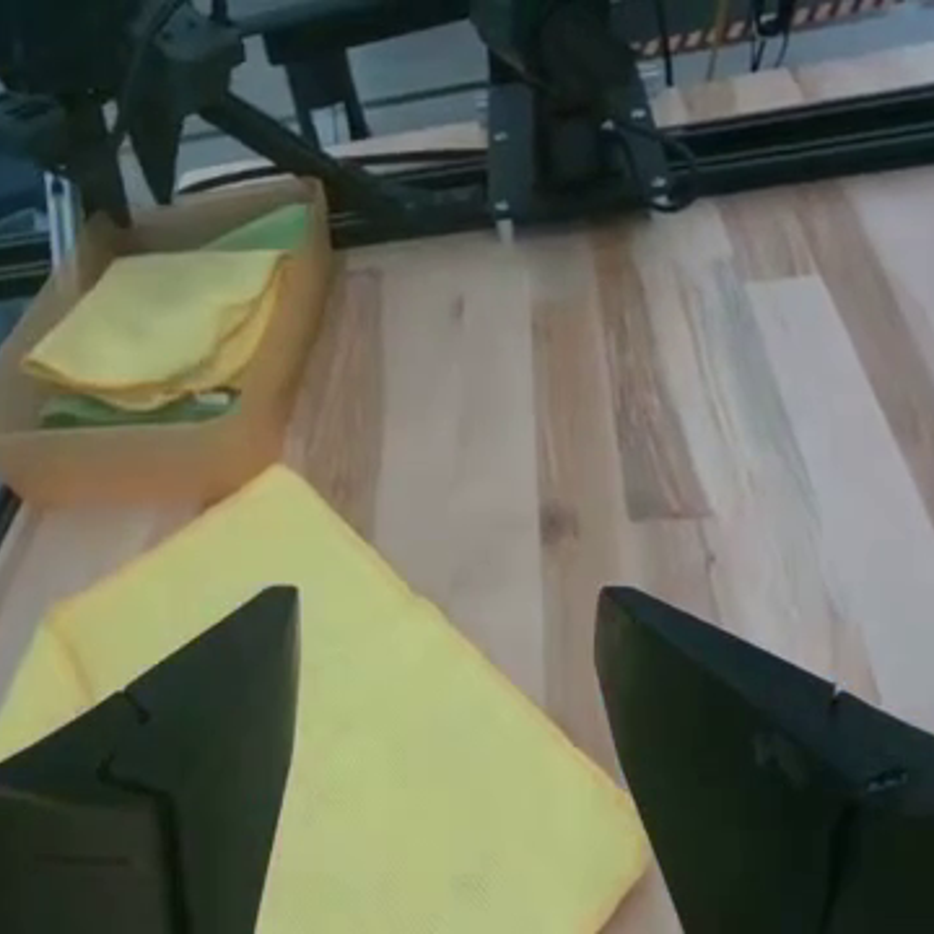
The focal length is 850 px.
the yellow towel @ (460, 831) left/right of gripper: Right
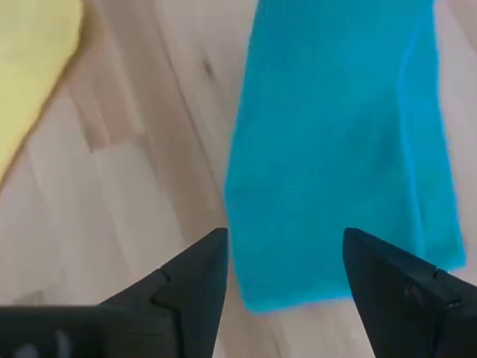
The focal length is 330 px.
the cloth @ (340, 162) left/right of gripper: Right
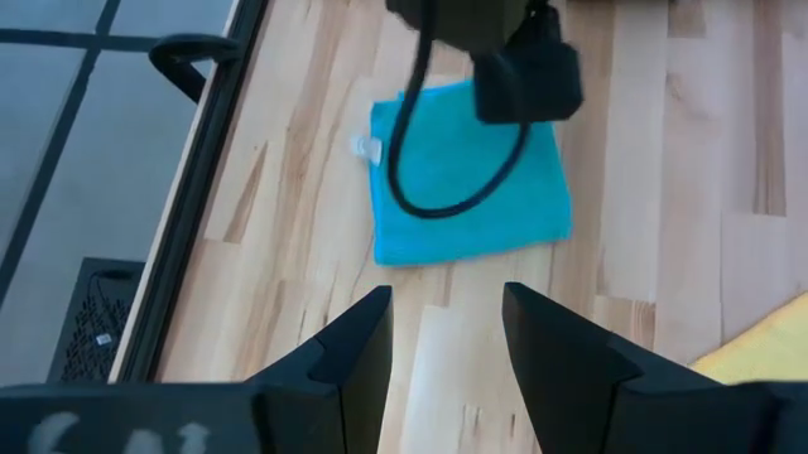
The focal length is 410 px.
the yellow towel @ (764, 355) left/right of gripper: Right
